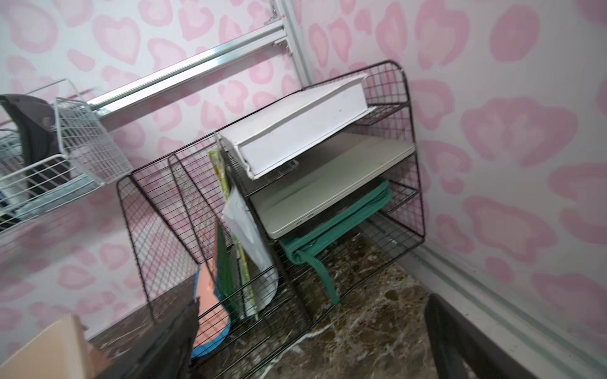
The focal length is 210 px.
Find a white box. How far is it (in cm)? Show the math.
Location: (296, 131)
Edge pixels: (235, 156), (363, 88)
Span in pixels = √((363 − 235)² + (156 − 88)²) = 145 px
Real span ≈ 17.2 cm
Depth = focal length × real span ÷ span in pixels = 210 × 17.2 ÷ 145 = 24.9 cm
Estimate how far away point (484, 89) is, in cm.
21.0
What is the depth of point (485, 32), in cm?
19.1
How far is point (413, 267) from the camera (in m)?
0.319
